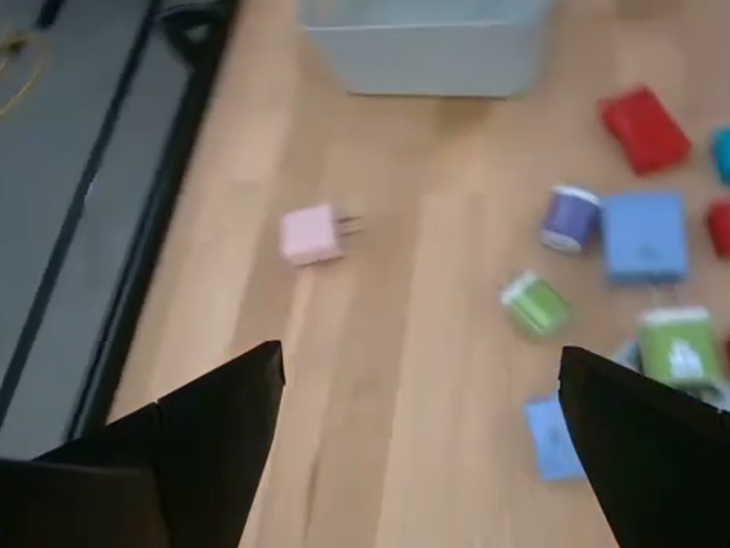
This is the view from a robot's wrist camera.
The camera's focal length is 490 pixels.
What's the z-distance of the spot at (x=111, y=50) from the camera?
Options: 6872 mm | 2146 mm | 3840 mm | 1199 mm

2146 mm

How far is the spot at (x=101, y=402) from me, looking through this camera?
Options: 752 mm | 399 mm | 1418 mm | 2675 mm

399 mm

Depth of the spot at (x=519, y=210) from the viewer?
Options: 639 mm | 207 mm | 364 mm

364 mm

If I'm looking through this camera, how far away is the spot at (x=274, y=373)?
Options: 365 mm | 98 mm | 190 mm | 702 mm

98 mm

